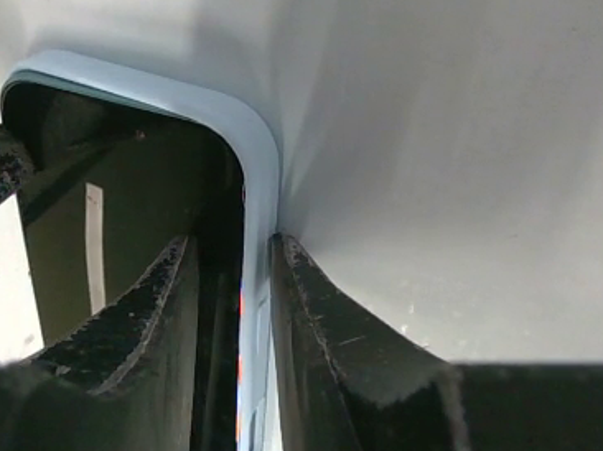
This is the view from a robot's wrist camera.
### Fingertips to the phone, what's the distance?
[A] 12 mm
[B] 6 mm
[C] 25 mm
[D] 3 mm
[C] 25 mm

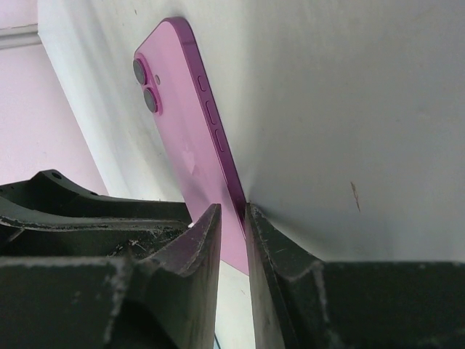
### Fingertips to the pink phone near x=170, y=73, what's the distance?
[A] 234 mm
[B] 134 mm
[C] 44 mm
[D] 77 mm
[D] 77 mm

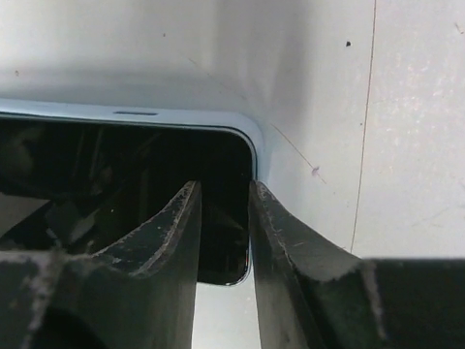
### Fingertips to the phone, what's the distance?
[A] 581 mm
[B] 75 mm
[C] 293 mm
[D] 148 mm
[B] 75 mm

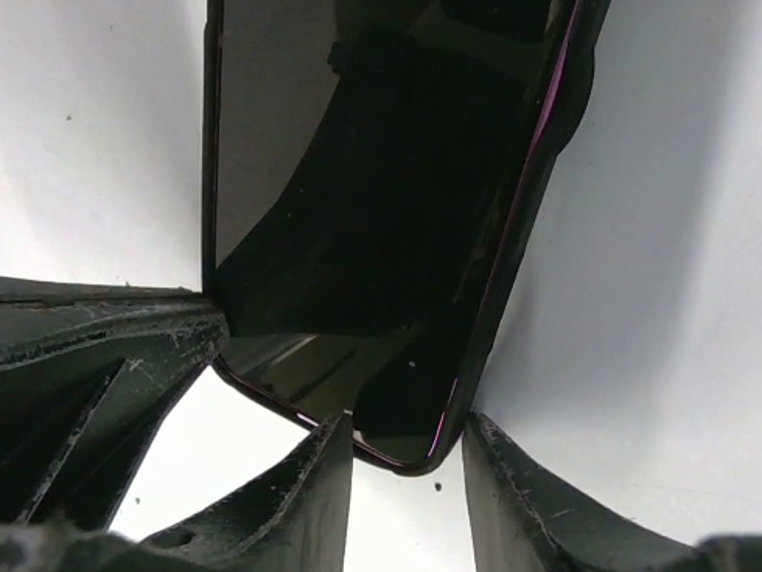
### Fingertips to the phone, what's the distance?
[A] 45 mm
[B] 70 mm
[B] 70 mm

